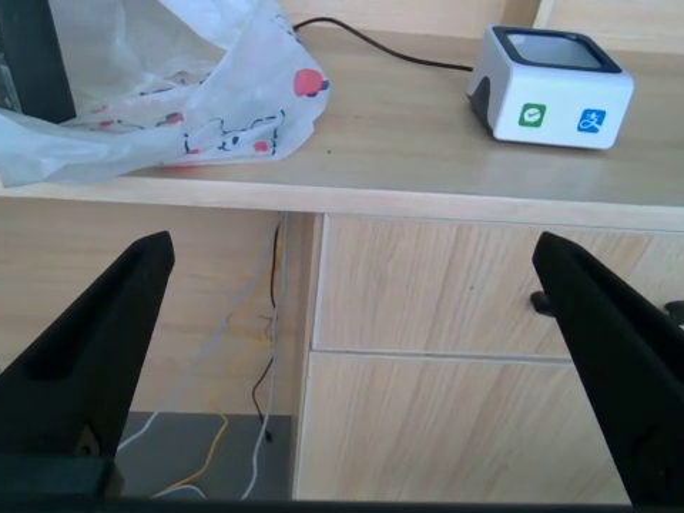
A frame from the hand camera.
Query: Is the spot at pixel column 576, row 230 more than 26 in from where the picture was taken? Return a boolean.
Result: False
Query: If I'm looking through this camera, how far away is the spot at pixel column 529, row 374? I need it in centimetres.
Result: Roughly 41.4 cm
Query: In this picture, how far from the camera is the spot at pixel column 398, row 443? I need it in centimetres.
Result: Roughly 47.0 cm
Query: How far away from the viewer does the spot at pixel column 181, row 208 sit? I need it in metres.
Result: Roughly 0.814 m
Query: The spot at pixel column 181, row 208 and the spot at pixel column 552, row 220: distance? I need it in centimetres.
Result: Roughly 66.0 cm
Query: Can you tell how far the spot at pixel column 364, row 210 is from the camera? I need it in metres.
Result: Roughly 0.296 m
